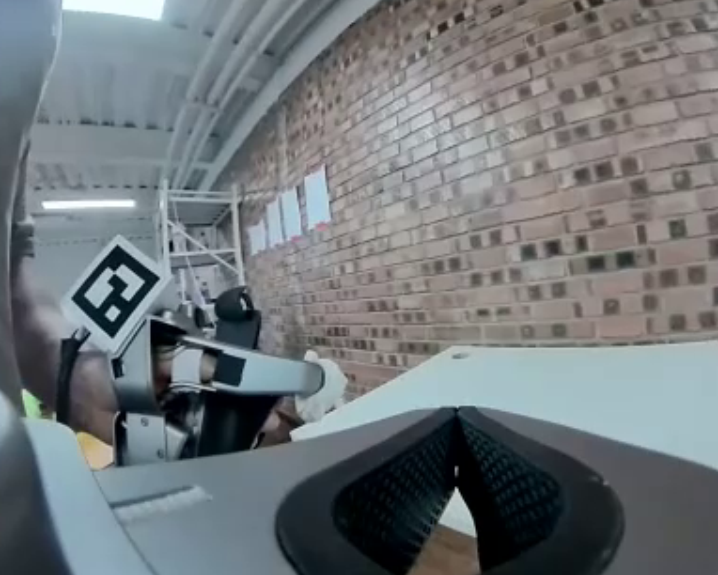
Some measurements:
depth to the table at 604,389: 37.7 cm
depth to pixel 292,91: 170.2 cm
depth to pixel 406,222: 104.2 cm
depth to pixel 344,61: 126.5 cm
